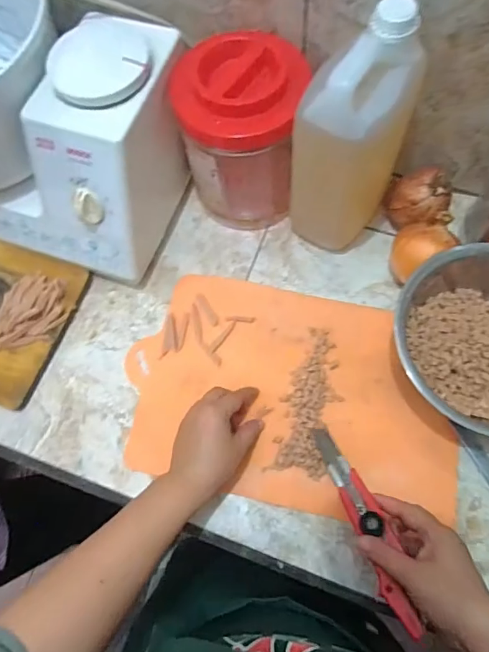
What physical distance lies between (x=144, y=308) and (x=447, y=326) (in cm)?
35.0

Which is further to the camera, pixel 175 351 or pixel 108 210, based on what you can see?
pixel 175 351

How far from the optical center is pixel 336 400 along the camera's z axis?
1.653 feet

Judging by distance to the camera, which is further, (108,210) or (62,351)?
(62,351)

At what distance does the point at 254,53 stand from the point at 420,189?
0.234m

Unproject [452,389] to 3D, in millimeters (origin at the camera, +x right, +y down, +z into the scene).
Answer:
(219, 67, 476)

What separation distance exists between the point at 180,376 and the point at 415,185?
13.82 inches

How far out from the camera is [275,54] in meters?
0.452

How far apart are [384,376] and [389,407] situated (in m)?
0.034

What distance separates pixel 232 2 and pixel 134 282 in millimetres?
318

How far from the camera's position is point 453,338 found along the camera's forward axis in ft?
1.548

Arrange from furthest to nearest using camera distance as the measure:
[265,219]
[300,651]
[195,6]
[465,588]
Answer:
1. [265,219]
2. [195,6]
3. [465,588]
4. [300,651]

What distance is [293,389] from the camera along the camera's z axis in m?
0.507

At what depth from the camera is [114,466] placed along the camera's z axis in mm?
496

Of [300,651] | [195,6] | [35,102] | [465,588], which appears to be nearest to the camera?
[300,651]

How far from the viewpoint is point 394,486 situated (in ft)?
1.537

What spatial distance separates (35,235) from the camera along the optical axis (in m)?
0.545

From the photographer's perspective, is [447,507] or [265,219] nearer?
[447,507]

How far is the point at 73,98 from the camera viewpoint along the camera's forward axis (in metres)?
0.446

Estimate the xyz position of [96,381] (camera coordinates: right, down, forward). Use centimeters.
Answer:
(-17.4, 6.5, 53.1)

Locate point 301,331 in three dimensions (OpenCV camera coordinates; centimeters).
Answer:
(6.7, 0.7, 53.4)

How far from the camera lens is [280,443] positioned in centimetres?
49.1

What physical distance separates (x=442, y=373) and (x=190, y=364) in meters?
0.275
